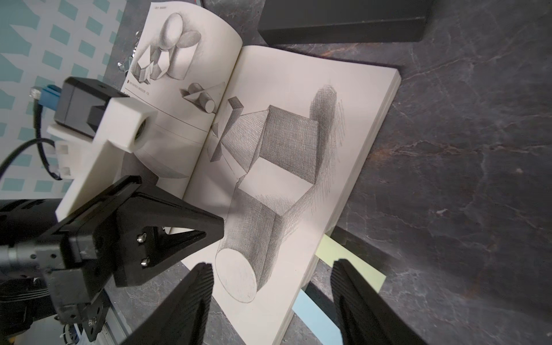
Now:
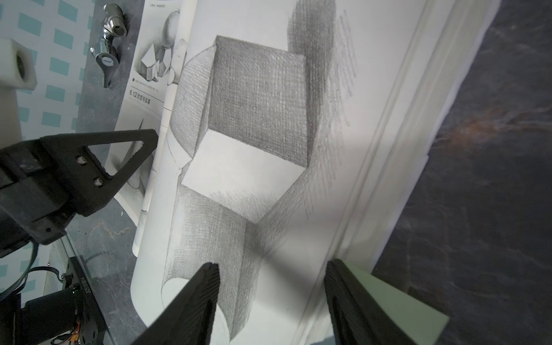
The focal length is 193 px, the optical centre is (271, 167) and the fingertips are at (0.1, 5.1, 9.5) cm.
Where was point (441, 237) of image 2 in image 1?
[363, 210]
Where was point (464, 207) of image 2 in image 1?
[374, 194]
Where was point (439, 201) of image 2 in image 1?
[363, 191]
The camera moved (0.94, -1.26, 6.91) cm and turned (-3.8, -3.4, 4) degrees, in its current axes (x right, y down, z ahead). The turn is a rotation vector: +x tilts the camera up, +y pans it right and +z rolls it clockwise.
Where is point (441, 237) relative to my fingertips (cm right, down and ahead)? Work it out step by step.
Match in image 1: (363, 210)
Lens distortion: small
Without the rotation = (363, 210) rotated by (3.8, 3.4, -4) degrees = (379, 191)
Parallax in x = 379 − 441 = -62 px
Pixels from centre = 379 − 271 = 108 px
Depth = (focal length × move right − pixels from centre × move ahead) ÷ parallax = (193 × 0.94 − 108 × 6.91) ÷ (-62) = (181.42 − 746.28) ÷ (-62) = -564.86 ÷ (-62) = 9.1 cm
Right of the camera ≈ 8.0 cm
Down from the camera ≈ 3.1 cm
Offset = (right, down, depth) − fingertips = (8.0, 3.1, 9.1) − (0.1, 5.1, 9.5) = (7.9, -2.0, -0.4) cm
Would closing now pinch that exact spot? no
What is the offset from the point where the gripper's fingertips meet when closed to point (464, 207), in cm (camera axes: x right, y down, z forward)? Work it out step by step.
Match in image 1: (374, 194)
Lens distortion: small
Without the rotation = (374, 194) rotated by (3.8, 3.4, -4) degrees = (390, 174)
Parallax in x = 390 − 464 = -74 px
Pixels from centre = 390 − 271 = 119 px
Depth = (focal length × move right − pixels from centre × move ahead) ÷ parallax = (193 × 0.94 − 119 × 6.91) ÷ (-74) = (181.42 − 822.29) ÷ (-74) = -640.87 ÷ (-74) = 8.7 cm
Right of the camera = (x − centre x) × depth ÷ focal length = (464 − 271) × 8.7 ÷ 193 = 8.7 cm
Down from the camera = (y − centre y) × depth ÷ focal length = (207 − 167) × 8.7 ÷ 193 = 1.8 cm
Offset = (right, down, depth) − fingertips = (8.7, 1.8, 8.7) − (0.1, 5.1, 9.5) = (8.6, -3.3, -0.8) cm
Would closing now pinch that exact spot? no
